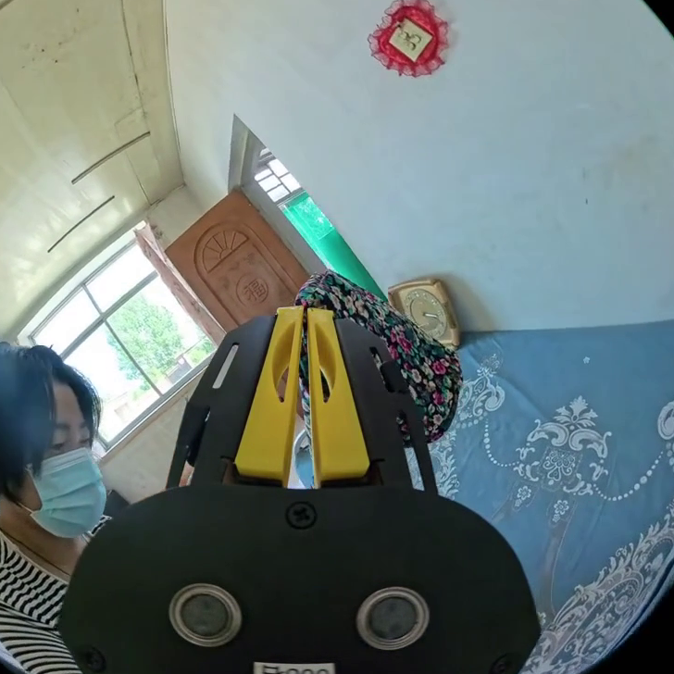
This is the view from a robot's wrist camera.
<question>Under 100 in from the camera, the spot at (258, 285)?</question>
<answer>Yes.</answer>
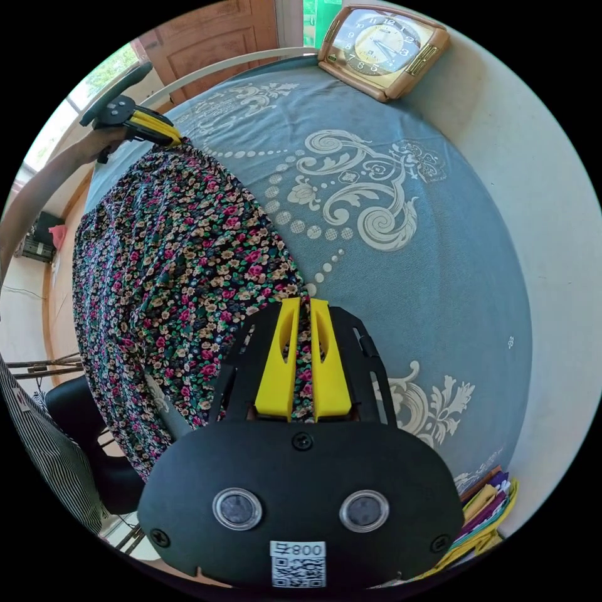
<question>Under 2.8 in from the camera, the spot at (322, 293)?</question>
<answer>No.</answer>
